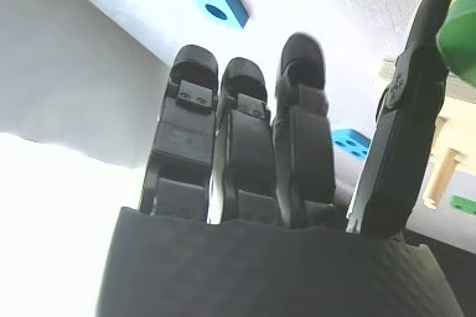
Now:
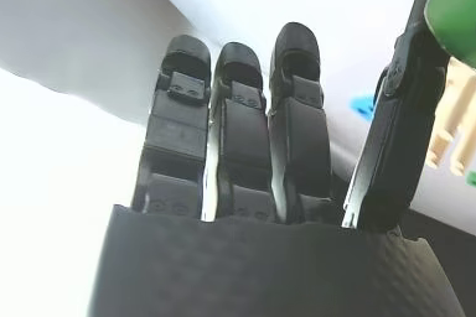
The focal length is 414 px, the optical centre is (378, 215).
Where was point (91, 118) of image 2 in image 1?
[71, 162]
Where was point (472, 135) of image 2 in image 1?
[444, 167]
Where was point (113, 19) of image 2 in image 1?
[87, 65]
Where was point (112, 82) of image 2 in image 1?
[90, 126]
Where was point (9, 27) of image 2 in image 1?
out of view
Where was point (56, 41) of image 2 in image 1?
[30, 91]
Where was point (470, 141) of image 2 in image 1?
[442, 172]
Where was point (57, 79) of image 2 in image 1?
[34, 128]
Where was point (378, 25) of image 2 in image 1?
[340, 67]
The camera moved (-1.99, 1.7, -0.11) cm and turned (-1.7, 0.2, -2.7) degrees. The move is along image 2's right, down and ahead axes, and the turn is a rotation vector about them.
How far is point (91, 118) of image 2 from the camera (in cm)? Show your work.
Same point in image 1: (71, 162)
Lens distortion: too large to triangulate
Depth ~ 39.4 cm
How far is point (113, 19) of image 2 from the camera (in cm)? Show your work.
Same point in image 1: (87, 65)
Lens distortion: too large to triangulate
Depth ~ 35.4 cm
